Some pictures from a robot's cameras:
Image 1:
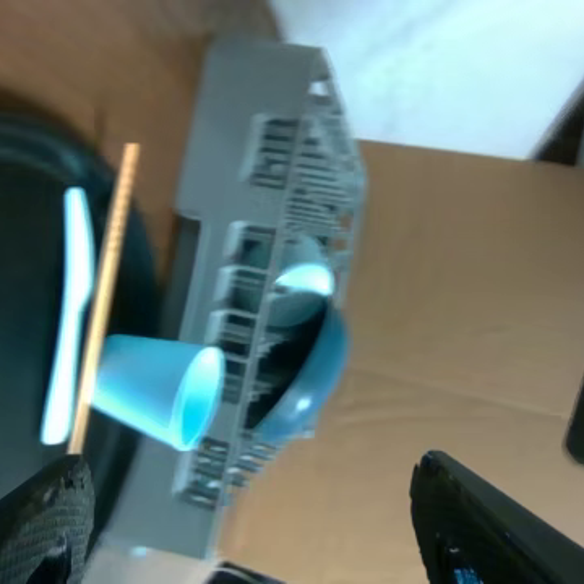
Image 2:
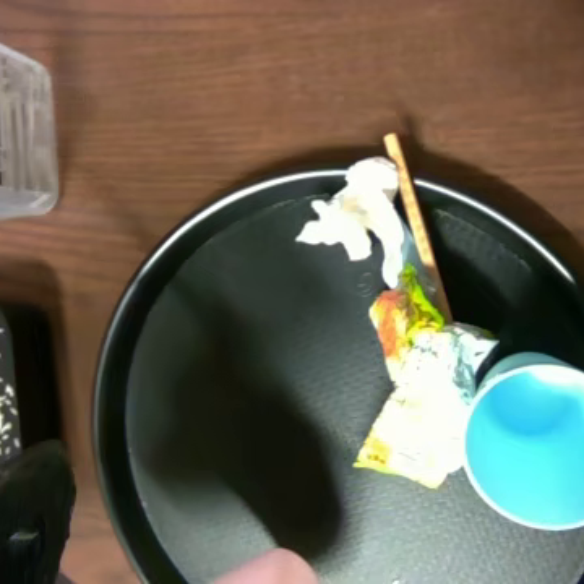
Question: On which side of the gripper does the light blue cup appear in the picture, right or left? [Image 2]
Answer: right

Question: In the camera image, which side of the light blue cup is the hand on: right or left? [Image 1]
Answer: right

